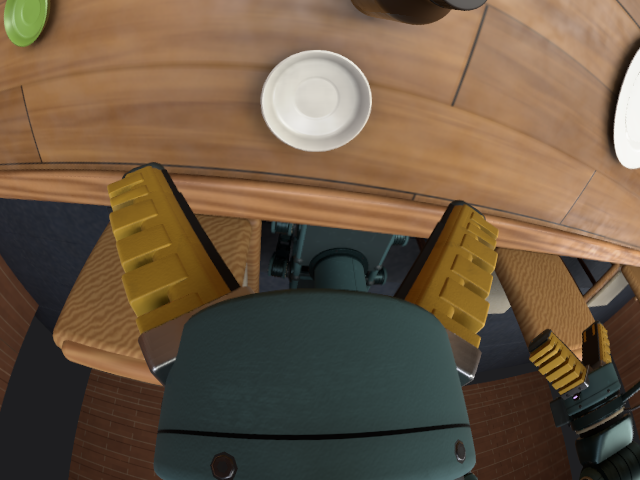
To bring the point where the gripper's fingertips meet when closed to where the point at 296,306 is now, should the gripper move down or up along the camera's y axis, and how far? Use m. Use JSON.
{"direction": "down", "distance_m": 0.023}

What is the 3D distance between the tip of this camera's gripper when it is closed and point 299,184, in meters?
0.255

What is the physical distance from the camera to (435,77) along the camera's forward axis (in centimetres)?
26.7

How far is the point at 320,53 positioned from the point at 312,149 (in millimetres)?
104

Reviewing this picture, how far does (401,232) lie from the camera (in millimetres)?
410

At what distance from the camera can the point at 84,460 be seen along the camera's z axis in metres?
2.259

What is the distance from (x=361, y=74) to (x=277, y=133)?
0.343ft

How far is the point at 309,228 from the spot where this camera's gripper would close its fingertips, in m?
0.713

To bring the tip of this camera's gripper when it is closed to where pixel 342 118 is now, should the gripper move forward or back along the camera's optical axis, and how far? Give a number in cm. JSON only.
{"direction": "forward", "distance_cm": 17.7}

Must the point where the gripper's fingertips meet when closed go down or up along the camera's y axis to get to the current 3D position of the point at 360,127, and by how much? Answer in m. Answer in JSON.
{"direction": "up", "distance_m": 0.103}

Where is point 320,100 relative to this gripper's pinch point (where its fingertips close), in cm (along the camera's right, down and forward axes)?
(0.5, -13.2, 16.4)

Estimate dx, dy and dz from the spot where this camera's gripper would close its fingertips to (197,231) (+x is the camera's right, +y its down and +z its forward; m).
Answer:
(-0.030, 0.011, -0.040)

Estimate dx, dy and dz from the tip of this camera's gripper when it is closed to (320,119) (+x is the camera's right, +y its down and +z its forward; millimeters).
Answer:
(5, -116, 179)

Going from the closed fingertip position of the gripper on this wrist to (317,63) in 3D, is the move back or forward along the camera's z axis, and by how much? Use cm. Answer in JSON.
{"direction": "forward", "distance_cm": 13.2}

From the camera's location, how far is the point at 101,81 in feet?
0.787

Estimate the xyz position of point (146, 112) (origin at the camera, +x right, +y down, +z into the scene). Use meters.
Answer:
(-0.202, -0.149, 0.278)

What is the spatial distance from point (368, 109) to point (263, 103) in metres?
0.105

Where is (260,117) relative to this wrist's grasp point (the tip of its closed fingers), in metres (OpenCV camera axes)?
(-0.061, -0.122, 0.182)

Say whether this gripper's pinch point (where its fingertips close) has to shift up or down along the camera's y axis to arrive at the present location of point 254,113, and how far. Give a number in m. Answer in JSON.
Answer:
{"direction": "up", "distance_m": 0.125}

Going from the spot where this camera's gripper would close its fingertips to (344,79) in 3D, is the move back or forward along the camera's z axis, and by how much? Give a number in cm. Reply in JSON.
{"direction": "forward", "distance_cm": 14.6}
